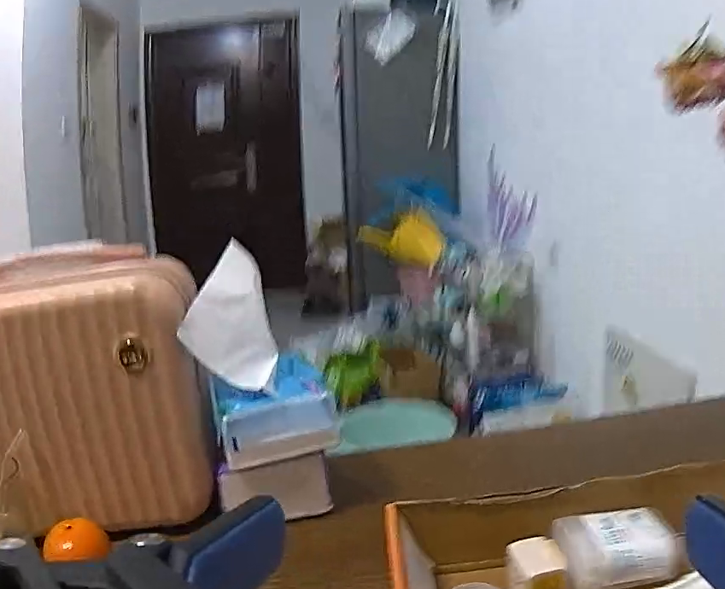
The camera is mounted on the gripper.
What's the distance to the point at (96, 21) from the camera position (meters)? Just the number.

3.42

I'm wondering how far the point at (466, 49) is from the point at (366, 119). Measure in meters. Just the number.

0.58

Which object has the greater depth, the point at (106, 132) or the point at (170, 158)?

point at (170, 158)

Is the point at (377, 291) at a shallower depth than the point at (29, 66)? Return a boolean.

False

